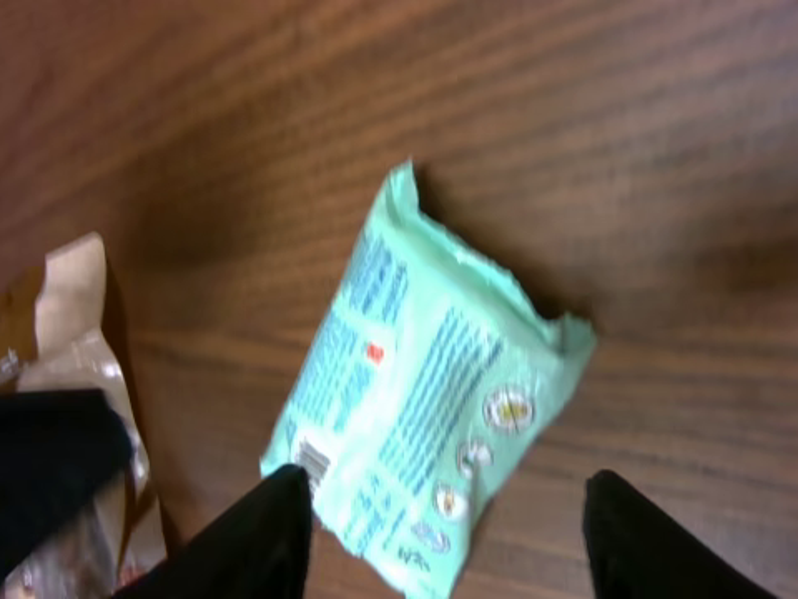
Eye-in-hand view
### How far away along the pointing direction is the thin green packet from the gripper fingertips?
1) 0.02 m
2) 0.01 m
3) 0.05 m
3

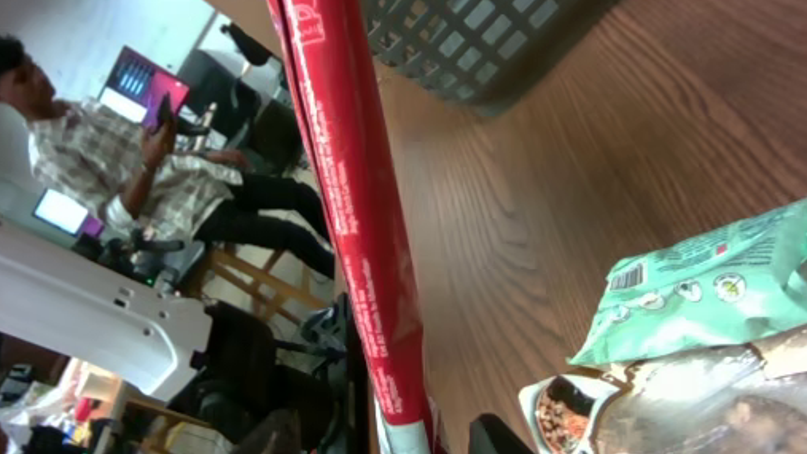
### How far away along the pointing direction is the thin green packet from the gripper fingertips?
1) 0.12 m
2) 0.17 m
1

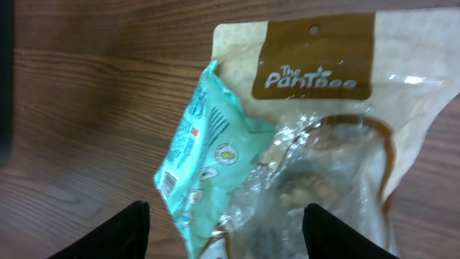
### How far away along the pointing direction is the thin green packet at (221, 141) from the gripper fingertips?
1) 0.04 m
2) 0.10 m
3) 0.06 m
1

